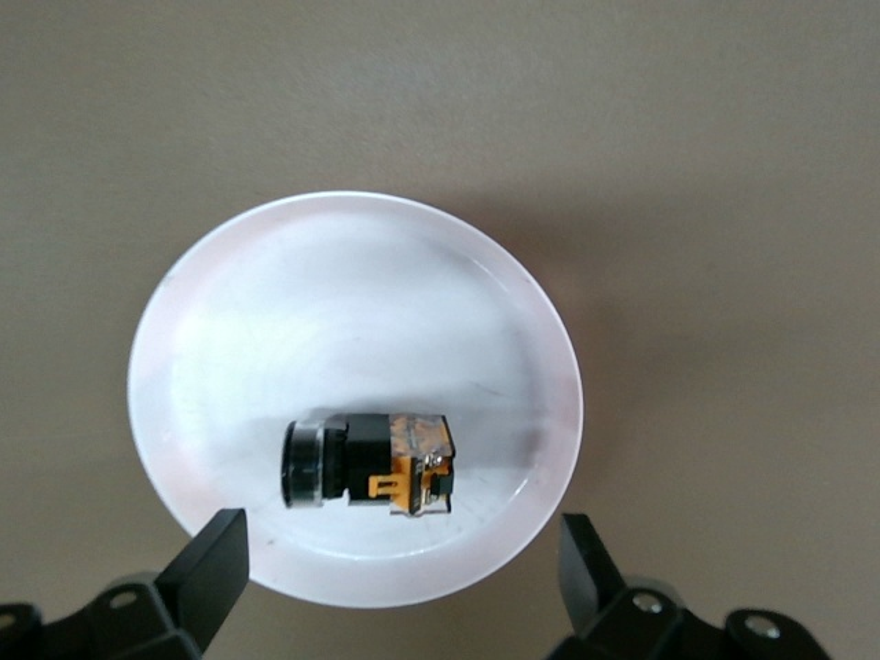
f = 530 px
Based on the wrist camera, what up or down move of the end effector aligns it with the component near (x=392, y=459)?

Up 0.2 inches

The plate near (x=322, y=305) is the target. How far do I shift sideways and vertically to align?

Left 1.5 inches / up 2.5 inches

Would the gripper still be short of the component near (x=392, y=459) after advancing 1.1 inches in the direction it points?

Yes

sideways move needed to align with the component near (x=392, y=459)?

Left 0.3 inches

